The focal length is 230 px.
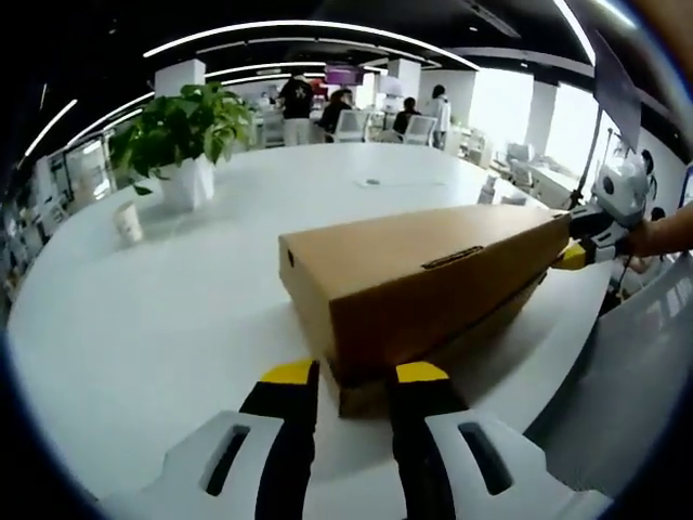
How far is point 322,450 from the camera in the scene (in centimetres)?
14.2

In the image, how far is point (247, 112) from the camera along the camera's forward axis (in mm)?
468

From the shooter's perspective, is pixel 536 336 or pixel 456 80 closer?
pixel 536 336

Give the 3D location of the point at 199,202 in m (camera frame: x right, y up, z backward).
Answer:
(-0.378, 0.139, -0.455)

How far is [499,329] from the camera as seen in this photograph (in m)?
0.24

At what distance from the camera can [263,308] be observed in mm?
256

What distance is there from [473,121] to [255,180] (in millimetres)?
5582

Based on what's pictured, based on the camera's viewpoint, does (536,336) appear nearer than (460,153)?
Yes

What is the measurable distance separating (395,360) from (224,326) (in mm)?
217

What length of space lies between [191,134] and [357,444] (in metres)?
0.56

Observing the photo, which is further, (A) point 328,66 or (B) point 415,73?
(B) point 415,73

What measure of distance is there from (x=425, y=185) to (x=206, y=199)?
604 mm

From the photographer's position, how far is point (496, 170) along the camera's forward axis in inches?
141.68

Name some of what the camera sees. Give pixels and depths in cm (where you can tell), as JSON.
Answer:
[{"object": "paper cup", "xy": [128, 222]}, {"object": "white round table", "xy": [141, 336]}, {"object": "potted plant", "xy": [179, 135], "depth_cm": 30.5}, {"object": "cardboard shoe box", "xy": [433, 287], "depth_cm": 9.9}]

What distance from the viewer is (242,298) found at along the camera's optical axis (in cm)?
26.4

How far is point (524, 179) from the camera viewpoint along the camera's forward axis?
271.1 centimetres

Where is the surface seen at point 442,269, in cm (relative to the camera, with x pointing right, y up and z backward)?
(4.0, -0.5, -9.9)

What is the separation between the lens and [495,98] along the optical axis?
3.44m
